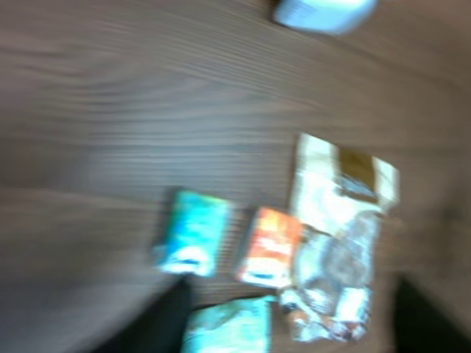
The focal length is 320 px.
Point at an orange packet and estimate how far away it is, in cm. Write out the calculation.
Pixel: (275, 233)
Opposite edges: (261, 285), (282, 213)
Size in pixels = sqrt((282 - 261)^2 + (285 - 213)^2) = 75 px
Actual size: about 7.5 cm
Distance from the camera = focal length * actual size / size in pixels = 320 * 7.5 / 75 = 32.0 cm
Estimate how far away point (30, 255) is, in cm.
25.2
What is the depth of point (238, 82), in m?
0.334
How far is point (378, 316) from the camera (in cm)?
42.1
